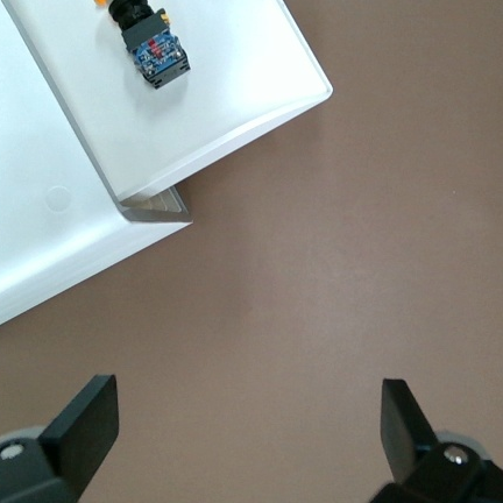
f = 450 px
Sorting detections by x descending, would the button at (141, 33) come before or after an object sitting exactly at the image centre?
after
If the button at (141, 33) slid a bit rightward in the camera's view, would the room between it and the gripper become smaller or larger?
smaller
